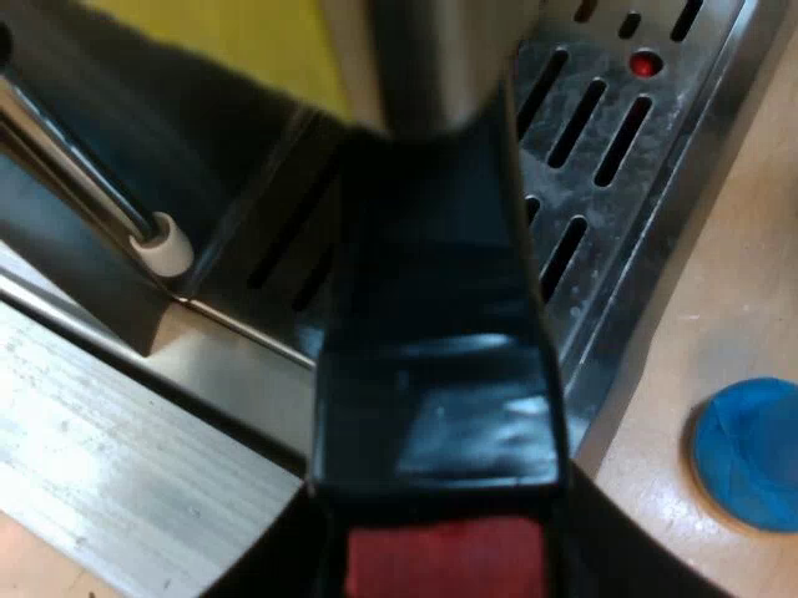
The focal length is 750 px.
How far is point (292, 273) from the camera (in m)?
0.231
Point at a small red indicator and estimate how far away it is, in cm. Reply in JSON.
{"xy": [644, 62], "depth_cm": 25.4}
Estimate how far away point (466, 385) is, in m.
0.074
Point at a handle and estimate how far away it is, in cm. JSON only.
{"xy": [430, 374], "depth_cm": 7.4}
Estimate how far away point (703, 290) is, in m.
0.279
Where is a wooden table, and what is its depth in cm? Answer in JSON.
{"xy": [711, 312], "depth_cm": 27.6}
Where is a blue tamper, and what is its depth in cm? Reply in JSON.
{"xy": [748, 455], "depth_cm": 23.6}
